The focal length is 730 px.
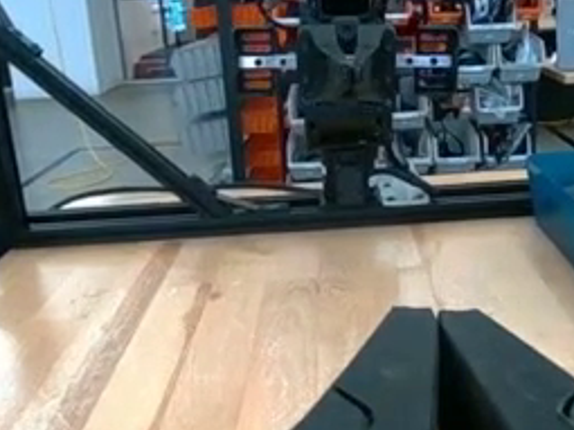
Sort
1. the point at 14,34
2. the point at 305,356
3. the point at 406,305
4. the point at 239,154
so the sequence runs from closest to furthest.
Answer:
the point at 305,356, the point at 406,305, the point at 14,34, the point at 239,154

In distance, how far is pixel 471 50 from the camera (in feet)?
7.520

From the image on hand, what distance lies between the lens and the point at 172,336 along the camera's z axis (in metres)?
0.560

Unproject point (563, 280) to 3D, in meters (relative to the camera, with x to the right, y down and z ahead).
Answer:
(0.230, 0.054, 0.586)

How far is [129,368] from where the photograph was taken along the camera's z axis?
517 millimetres

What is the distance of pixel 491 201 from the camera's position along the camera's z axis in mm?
750

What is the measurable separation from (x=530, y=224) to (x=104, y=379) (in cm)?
44.0

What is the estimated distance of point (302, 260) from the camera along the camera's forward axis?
0.684 meters

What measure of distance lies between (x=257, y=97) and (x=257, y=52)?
0.166 meters

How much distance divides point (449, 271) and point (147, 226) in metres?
0.320

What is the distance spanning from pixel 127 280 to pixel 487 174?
0.426 metres

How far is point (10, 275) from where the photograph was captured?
71.2cm

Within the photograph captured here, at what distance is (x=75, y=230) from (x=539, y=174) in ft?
1.556

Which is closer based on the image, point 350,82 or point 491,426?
point 491,426

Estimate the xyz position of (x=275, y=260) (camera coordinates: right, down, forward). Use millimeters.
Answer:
(-9, 42, 690)

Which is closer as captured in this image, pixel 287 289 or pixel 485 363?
pixel 485 363

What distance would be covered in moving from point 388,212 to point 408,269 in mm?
123

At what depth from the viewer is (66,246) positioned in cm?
77.7

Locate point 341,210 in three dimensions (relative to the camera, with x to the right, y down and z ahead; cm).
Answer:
(5.8, -0.5, 75.9)

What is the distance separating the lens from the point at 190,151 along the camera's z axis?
3.067 m

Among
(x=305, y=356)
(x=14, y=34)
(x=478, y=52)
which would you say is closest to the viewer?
(x=305, y=356)

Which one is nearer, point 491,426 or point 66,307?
point 491,426

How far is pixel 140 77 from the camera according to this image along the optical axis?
4944mm
